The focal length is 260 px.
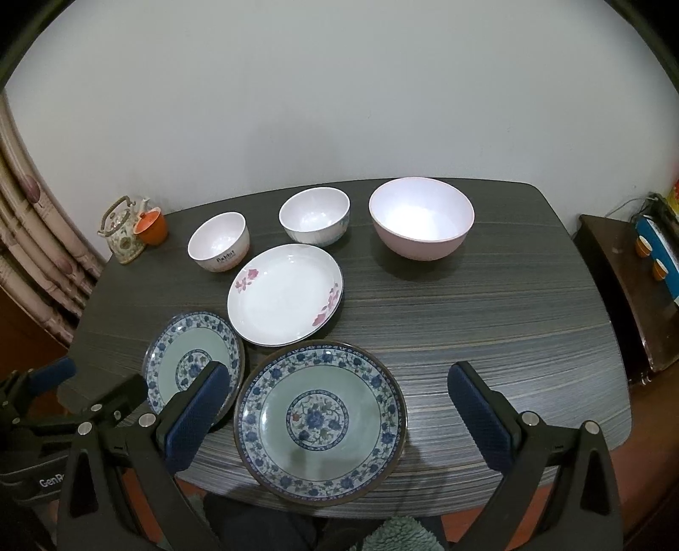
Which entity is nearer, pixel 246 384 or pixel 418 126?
pixel 246 384

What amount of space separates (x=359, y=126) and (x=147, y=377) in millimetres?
567

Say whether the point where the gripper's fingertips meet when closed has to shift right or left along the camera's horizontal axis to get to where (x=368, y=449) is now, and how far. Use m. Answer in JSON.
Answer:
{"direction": "right", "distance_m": 0.027}

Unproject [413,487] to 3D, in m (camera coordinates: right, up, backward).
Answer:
(0.076, -0.209, -0.210)

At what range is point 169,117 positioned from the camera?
382 millimetres

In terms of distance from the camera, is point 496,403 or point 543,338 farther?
point 543,338

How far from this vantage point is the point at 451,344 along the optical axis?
0.983 ft

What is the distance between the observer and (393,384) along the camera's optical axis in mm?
262

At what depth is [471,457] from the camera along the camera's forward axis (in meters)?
0.216

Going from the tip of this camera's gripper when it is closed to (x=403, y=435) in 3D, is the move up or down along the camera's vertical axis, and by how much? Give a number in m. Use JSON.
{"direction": "down", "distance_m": 0.111}

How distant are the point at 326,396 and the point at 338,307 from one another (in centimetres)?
12.3

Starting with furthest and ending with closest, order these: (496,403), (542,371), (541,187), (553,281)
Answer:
(541,187)
(553,281)
(542,371)
(496,403)

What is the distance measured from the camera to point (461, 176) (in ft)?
1.615

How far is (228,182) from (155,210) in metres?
0.197

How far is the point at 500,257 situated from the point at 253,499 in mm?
485

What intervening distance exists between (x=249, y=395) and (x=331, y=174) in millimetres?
451

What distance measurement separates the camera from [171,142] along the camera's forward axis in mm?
432

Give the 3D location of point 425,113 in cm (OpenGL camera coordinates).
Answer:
(15.6, 32.8, -39.2)

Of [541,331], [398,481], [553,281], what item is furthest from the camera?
[553,281]

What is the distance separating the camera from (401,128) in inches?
16.66

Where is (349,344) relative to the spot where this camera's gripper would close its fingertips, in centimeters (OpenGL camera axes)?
(0.8, -2.7, -16.6)

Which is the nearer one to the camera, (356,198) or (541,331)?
(541,331)

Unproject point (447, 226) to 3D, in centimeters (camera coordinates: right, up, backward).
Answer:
(16.3, 9.6, -37.5)

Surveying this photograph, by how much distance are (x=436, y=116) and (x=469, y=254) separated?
10.70 inches

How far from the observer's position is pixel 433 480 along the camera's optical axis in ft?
0.690

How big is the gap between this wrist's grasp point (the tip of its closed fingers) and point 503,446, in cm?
8.7

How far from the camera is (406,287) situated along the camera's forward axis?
357mm
